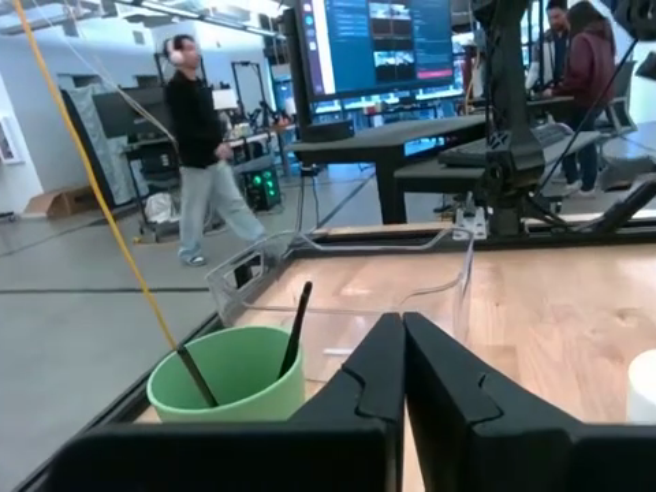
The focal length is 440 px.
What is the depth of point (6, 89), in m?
5.091
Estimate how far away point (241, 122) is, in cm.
512.7
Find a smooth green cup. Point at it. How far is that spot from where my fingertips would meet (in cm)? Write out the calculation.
Where the fingertips would meet: pixel (398, 327), depth ≈ 11.0 cm
Smooth green cup: pixel (237, 354), depth ≈ 28.8 cm
Ahead = object depth - fingertip depth = 28.8 - 11.0 = 17.8 cm
Right of the fingertips ≈ -8.8 cm
Down from the fingertips ≈ 4.9 cm
Distance = √(ahead² + right² + down²) = √(17.8² + (-8.8)² + 4.9²) = 20.5 cm
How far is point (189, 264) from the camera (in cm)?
356.1
